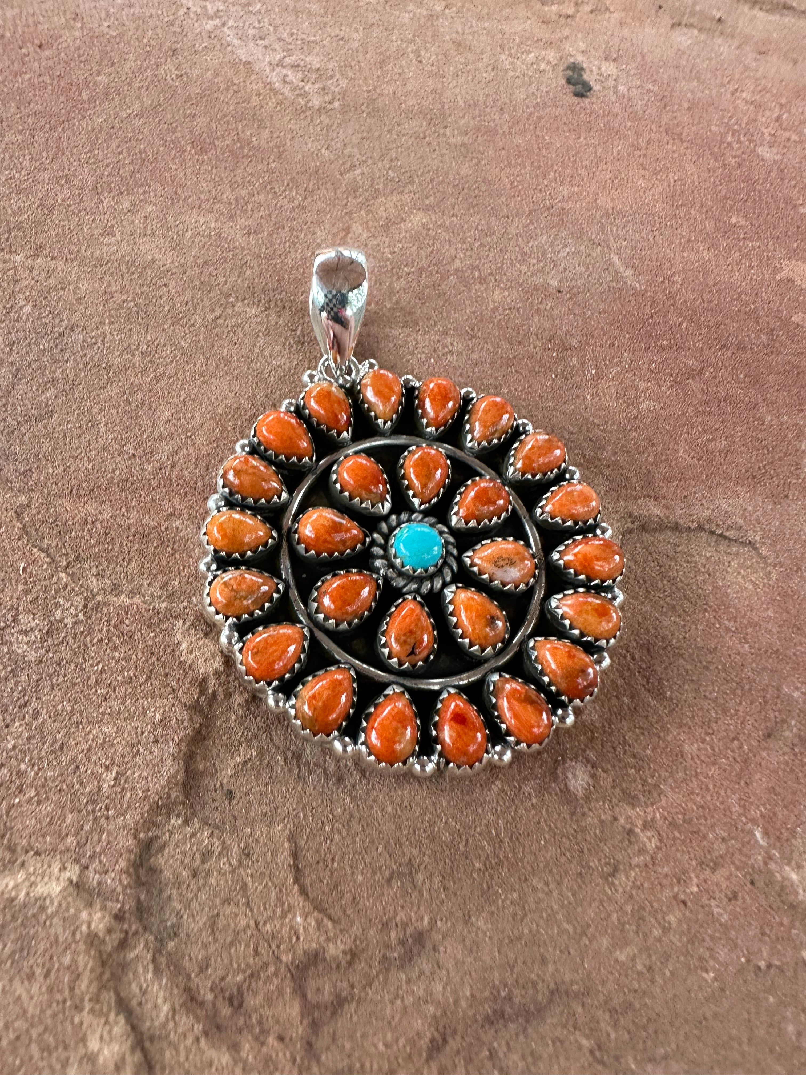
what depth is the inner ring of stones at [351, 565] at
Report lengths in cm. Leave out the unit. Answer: 12.4
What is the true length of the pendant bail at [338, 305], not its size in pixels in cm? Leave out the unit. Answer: 1.7
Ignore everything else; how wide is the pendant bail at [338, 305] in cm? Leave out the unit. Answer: 0.7
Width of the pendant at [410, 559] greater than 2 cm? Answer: yes
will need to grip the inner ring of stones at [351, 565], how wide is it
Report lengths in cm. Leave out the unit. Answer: 2.9
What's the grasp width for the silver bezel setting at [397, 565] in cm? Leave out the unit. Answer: 0.9
